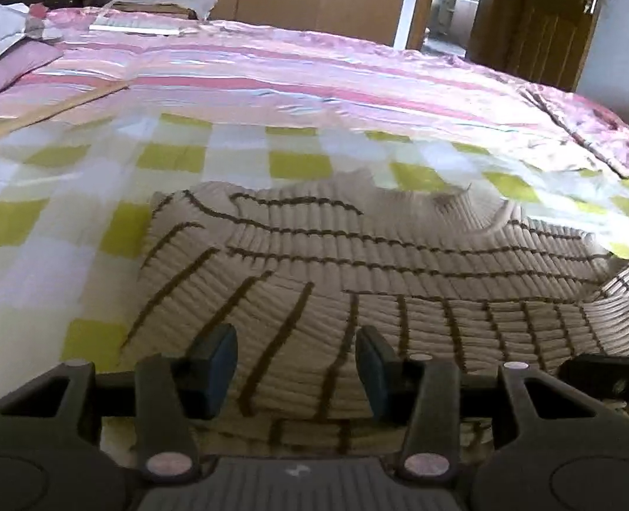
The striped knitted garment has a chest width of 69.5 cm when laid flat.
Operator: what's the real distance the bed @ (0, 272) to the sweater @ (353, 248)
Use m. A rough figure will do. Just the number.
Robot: 0.22
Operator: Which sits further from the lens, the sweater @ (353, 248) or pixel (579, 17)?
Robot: pixel (579, 17)
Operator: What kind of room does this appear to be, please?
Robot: A bedroom
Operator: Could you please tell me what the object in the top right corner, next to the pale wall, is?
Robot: It is a brown door.
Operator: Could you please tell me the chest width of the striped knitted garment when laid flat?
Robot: 69.5 cm
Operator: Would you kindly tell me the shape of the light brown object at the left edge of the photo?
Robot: Long, thin and straight
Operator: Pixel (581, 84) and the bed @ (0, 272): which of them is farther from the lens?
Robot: pixel (581, 84)
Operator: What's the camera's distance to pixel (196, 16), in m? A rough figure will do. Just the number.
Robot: 1.11
